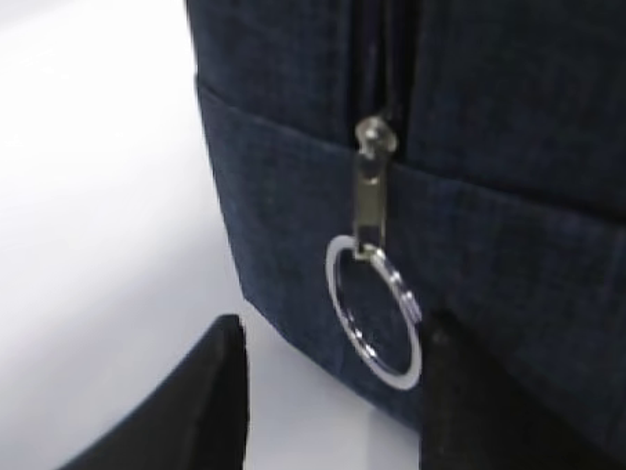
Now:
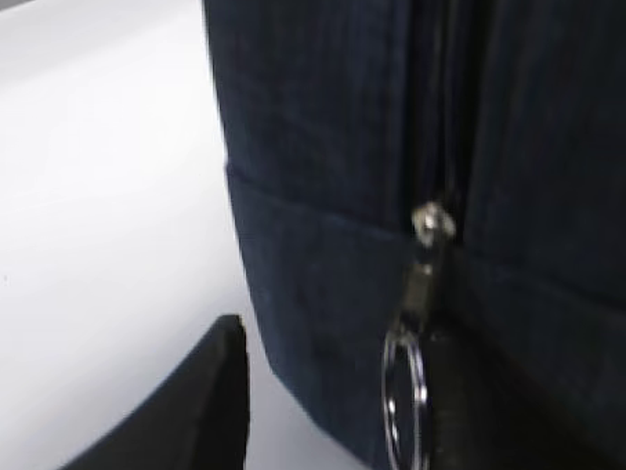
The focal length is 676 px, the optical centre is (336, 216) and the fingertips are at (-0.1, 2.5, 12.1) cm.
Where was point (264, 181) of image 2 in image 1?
[226, 91]
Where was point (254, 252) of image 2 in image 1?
[221, 160]
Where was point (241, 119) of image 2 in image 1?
[205, 24]
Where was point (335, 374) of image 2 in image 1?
[299, 292]
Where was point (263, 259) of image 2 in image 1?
[228, 169]
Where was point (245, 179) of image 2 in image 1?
[210, 88]
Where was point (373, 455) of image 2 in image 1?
[341, 367]
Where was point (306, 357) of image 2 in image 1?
[272, 276]
